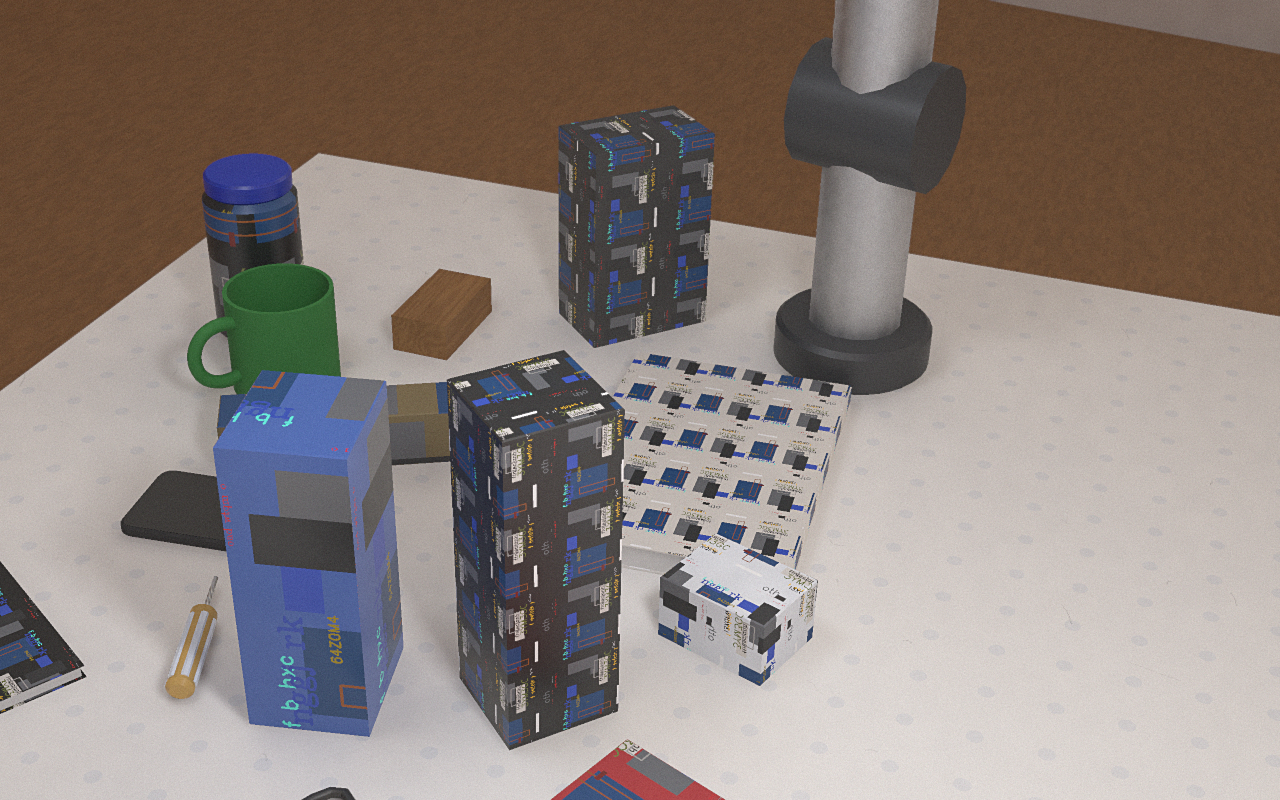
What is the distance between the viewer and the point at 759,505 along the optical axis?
3.529 ft

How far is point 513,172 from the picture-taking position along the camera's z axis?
315.9 centimetres

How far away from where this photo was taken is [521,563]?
0.84 meters

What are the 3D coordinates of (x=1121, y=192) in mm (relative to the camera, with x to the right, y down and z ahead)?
(916, -395, 3146)

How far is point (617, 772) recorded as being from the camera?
86.8 centimetres

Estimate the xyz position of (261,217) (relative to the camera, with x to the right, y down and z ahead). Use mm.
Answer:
(-277, -134, 1212)

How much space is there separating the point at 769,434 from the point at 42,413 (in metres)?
0.52

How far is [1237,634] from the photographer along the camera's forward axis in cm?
100.2

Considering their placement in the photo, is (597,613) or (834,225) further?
(834,225)

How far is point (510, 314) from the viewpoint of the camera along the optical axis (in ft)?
4.35

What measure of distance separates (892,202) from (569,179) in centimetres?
24.5

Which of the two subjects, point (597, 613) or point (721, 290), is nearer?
point (597, 613)

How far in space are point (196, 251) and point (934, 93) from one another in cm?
64.9

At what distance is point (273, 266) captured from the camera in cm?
121.9

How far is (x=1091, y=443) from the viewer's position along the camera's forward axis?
46.54 inches

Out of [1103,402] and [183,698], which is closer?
[183,698]

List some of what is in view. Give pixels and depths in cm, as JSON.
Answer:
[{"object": "block", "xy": [441, 314], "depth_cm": 126.1}]

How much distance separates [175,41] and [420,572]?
2.99 meters
